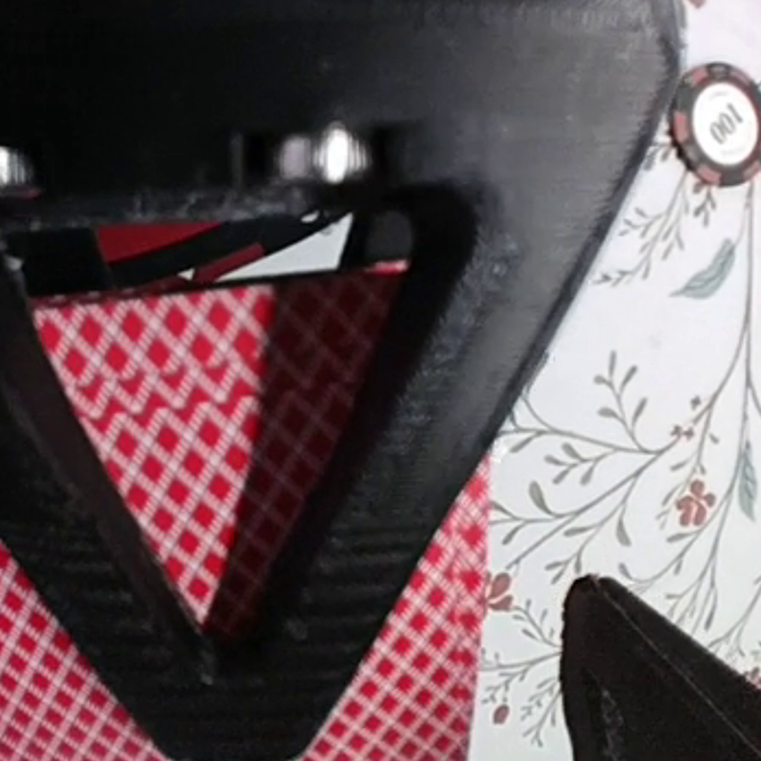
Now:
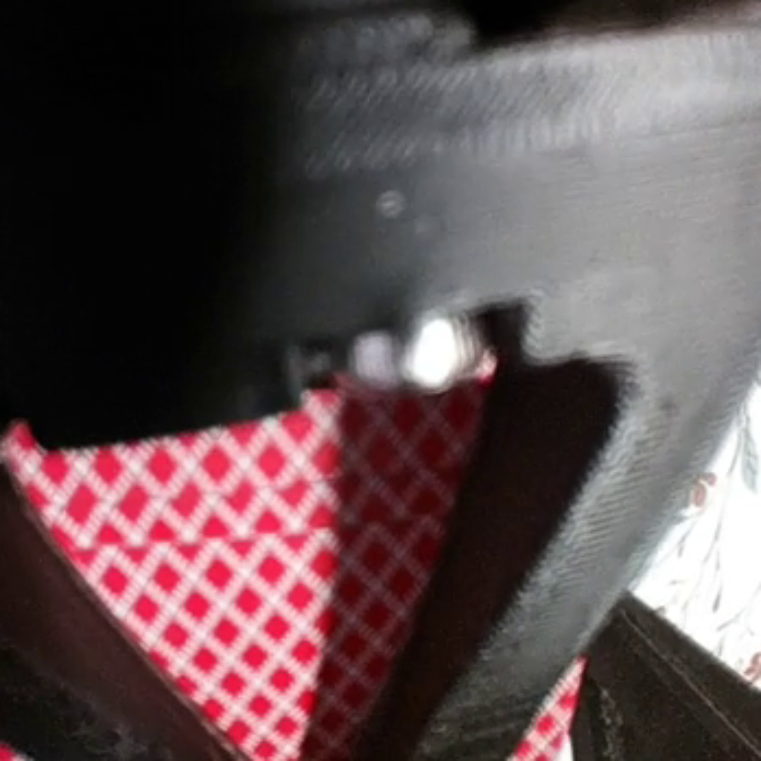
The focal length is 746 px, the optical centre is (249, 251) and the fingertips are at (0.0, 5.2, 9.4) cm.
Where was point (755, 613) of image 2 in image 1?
[745, 633]
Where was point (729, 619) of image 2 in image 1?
[719, 637]
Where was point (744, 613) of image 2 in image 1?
[734, 632]
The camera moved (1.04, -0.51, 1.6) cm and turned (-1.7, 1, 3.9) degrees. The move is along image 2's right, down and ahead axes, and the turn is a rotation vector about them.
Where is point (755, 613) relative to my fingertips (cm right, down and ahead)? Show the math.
Match in image 1: (745, 633)
Lens distortion: large, but it has little effect on this depth
Without the rotation = (745, 633) rotated by (1.7, -1, -3.9) degrees = (743, 568)
Disparity in y = 568 - 613 = -45 px
Pixels from centre = 568 - 251 = 317 px
Depth = (focal length * move down - pixels from centre * move ahead) / disparity = (746 * (-0.51) - 317 * 1.6) / (-45) = (-380.46 - 507.2) / (-45) = -887.66 / (-45) = 19.7 cm
Right of the camera ≈ 17.6 cm
Down from the camera ≈ 12.6 cm
Offset = (right, down, depth) - fingertips = (17.6, 12.6, 19.7) - (0.0, 5.2, 9.4) = (17.6, 7.4, 10.3) cm
Is that point where the fingertips would close? no
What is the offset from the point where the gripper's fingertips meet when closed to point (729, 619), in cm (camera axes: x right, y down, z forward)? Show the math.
Match in image 1: (719, 637)
Lens distortion: large, but it has little effect on this depth
Without the rotation = (719, 637) rotated by (1.7, -1, -3.9) degrees = (718, 574)
Disparity in y = 574 - 619 = -45 px
Pixels from centre = 574 - 251 = 323 px
Depth = (focal length * move down - pixels from centre * move ahead) / disparity = (746 * (-0.51) - 323 * 1.6) / (-45) = (-380.46 - 516.8) / (-45) = -897.26 / (-45) = 19.9 cm
Right of the camera ≈ 16.5 cm
Down from the camera ≈ 12.7 cm
Offset = (right, down, depth) - fingertips = (16.5, 12.7, 19.9) - (0.0, 5.2, 9.4) = (16.5, 7.5, 10.5) cm
Is that point where the fingertips would close? no
